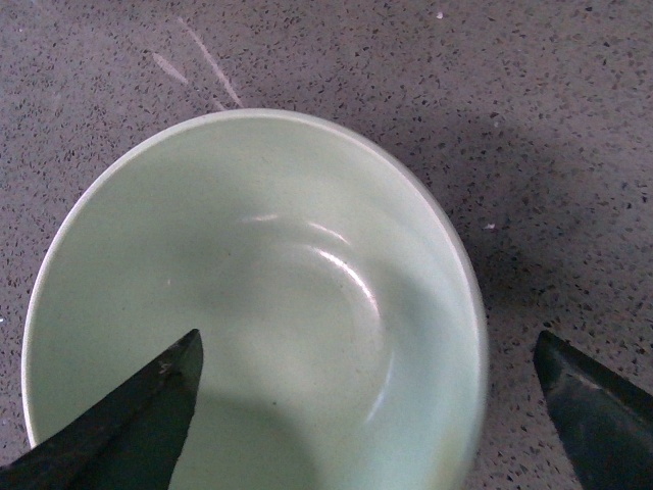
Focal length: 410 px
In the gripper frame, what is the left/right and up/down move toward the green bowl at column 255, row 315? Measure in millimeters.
Move 37 millimeters left and 37 millimeters down.
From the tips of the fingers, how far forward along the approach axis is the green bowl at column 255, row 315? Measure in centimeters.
5.4 centimeters more.
